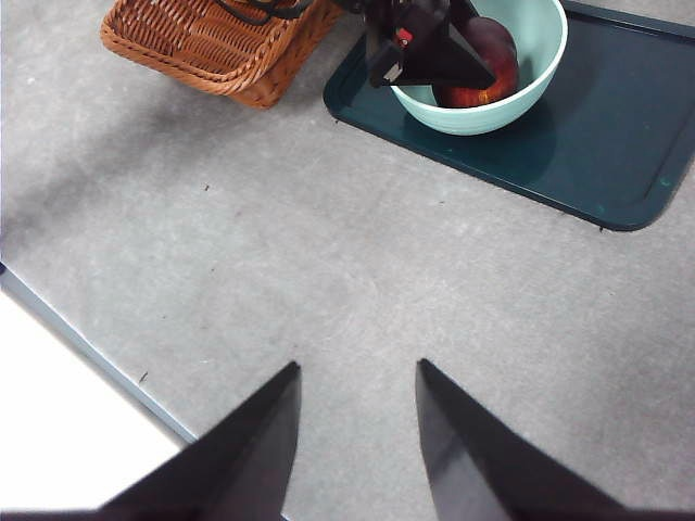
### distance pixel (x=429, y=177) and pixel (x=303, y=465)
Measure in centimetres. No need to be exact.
It's about 21 centimetres.

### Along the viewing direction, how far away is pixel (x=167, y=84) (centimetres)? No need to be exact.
48 centimetres from the camera.

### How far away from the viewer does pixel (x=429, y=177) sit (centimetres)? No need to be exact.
The depth is 36 centimetres.

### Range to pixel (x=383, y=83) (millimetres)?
Looks like 302 millimetres.

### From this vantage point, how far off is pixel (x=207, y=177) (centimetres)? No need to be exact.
Roughly 42 centimetres from the viewpoint.

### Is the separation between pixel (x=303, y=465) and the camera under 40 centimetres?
yes

